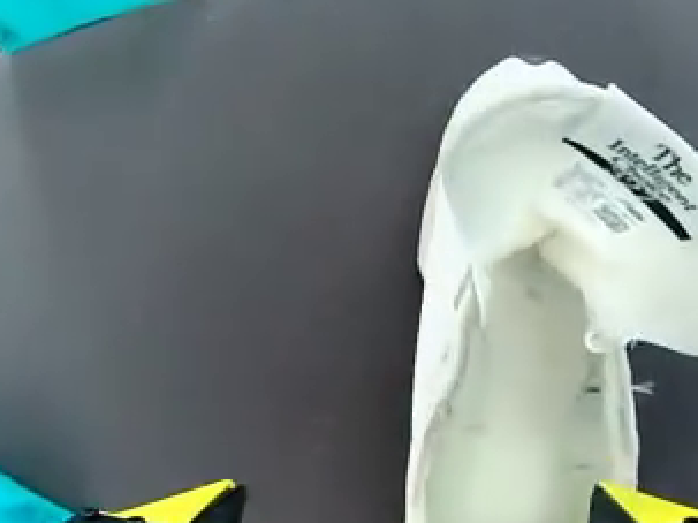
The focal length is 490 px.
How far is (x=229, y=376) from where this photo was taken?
26.6cm

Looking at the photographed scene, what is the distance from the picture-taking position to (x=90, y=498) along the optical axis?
0.273m

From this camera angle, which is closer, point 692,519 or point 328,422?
point 692,519

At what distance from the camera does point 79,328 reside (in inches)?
11.93

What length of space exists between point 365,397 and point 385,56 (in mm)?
207

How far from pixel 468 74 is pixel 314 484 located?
0.251 metres

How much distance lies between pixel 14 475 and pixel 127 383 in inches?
6.23

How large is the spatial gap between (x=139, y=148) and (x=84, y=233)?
0.239 ft

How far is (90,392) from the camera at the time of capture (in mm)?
289

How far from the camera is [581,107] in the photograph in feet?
0.254

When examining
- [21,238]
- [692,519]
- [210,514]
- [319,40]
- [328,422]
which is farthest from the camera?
[21,238]

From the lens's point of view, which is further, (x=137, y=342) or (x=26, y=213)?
(x=26, y=213)

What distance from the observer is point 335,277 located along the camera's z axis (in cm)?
26.3

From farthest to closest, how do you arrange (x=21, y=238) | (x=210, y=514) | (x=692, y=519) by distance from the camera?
(x=21, y=238), (x=210, y=514), (x=692, y=519)

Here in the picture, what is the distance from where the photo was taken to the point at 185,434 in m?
0.265

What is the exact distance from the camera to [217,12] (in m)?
0.341

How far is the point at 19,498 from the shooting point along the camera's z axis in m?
0.264

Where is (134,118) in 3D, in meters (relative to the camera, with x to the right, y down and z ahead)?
(-0.164, -0.109, 0.334)

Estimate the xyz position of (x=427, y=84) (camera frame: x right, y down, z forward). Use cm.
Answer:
(4.5, -10.8, 27.9)

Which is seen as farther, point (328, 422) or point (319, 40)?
point (319, 40)

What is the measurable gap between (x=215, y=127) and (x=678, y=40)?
31.5 cm

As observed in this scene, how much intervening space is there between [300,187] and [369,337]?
0.316 feet

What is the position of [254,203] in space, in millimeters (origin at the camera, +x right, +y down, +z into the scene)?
(-57, -35, 287)
